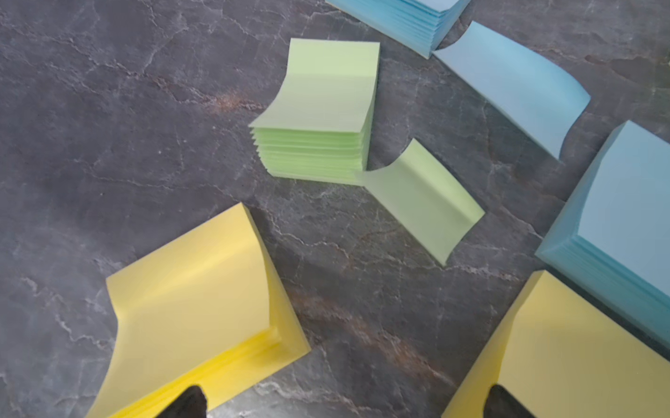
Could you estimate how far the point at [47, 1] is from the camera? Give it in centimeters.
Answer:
Around 23.3 centimeters.
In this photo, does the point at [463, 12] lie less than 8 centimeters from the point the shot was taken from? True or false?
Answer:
False.
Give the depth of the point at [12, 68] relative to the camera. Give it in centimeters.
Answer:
Around 21.9 centimeters.
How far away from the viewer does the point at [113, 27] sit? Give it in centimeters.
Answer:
Around 22.0 centimeters.
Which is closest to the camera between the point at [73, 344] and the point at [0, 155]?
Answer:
The point at [73, 344].
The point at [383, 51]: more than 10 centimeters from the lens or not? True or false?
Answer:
True.
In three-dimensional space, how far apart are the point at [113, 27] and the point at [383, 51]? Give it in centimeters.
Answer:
Around 18.0 centimeters.
